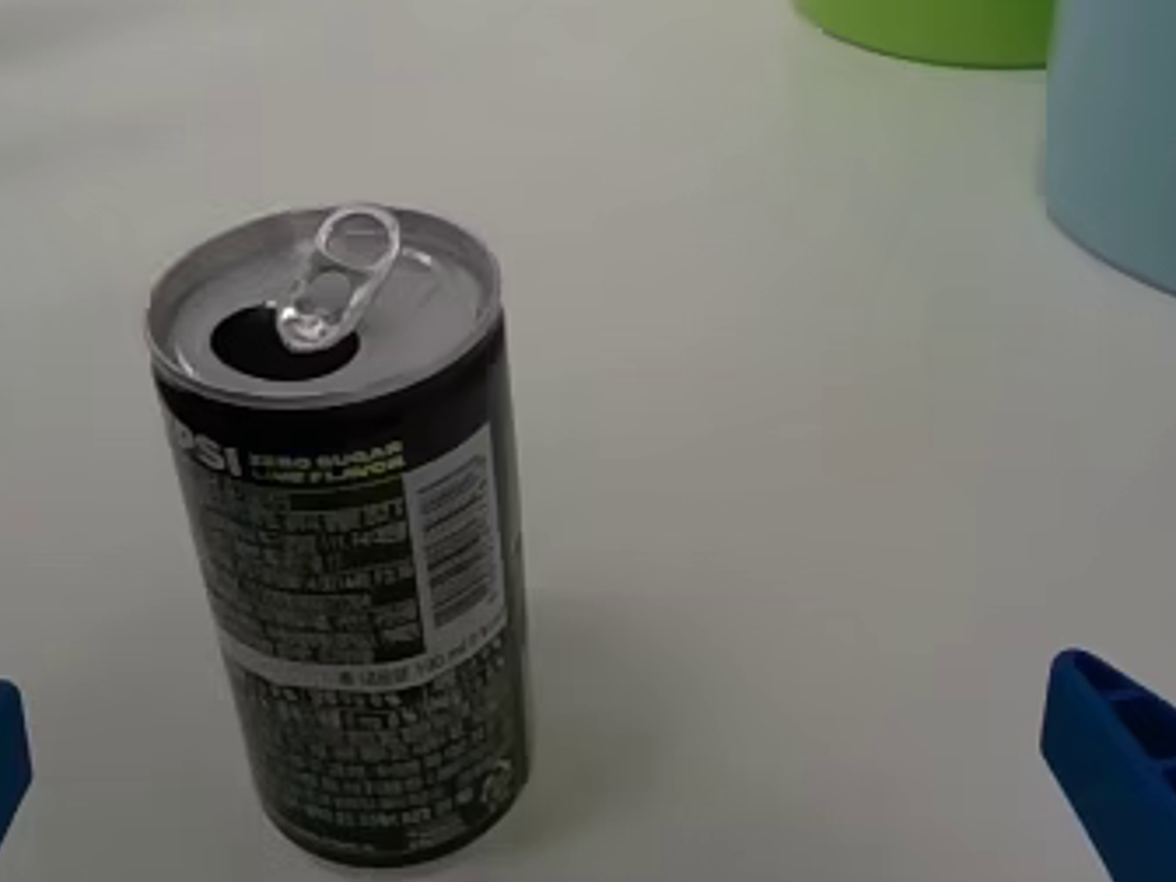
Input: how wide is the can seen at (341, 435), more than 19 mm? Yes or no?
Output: Yes.
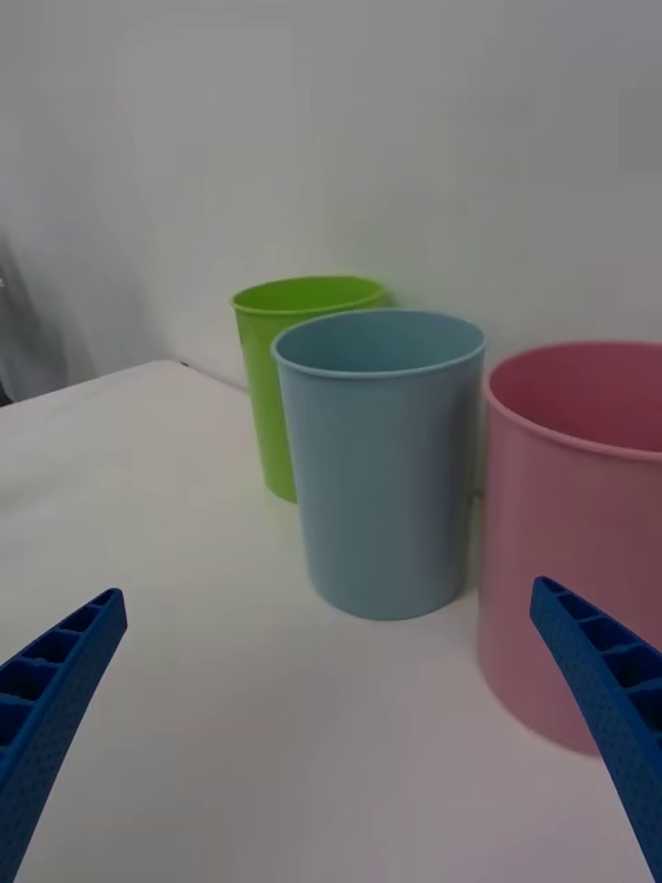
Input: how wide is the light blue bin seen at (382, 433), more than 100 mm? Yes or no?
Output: Yes.
